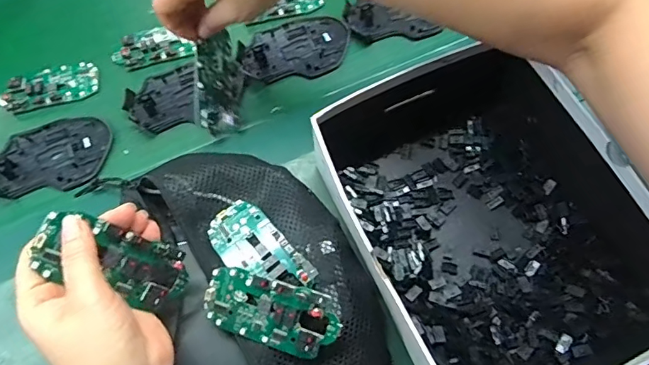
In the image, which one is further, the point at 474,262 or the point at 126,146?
the point at 126,146

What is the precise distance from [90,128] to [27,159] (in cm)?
6.4

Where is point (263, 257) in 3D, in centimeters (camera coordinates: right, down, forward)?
(-4.6, 5.6, 35.8)

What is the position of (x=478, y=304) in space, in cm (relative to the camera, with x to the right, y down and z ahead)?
(12.4, 9.8, 38.0)

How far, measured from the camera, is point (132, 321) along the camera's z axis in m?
0.283

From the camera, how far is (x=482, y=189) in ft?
1.389

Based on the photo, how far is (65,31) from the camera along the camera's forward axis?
522mm

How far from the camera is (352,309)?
36.1 cm

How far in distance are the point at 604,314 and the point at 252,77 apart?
14.67 inches

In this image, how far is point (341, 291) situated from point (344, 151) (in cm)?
15.7

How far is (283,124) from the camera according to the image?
1.504 ft

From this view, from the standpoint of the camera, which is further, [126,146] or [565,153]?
[126,146]

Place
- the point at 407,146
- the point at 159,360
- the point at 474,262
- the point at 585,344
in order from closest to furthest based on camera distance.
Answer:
1. the point at 159,360
2. the point at 585,344
3. the point at 474,262
4. the point at 407,146

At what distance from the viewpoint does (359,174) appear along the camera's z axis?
1.403 ft

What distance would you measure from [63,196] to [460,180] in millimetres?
366

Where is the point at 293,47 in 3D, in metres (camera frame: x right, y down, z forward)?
(-0.032, -0.140, 0.494)

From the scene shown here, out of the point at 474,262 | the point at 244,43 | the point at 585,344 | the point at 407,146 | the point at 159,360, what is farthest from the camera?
the point at 244,43

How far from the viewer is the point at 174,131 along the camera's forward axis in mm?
467

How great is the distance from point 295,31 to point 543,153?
0.899 ft

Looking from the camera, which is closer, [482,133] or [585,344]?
[585,344]

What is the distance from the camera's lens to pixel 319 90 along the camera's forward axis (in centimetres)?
47.7

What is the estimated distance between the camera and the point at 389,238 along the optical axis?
0.404 meters

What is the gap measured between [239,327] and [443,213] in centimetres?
19.6
